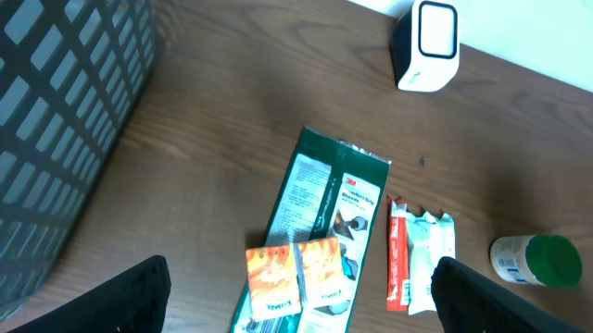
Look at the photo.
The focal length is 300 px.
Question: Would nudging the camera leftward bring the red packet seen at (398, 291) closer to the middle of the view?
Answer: no

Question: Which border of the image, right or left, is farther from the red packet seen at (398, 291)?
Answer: left

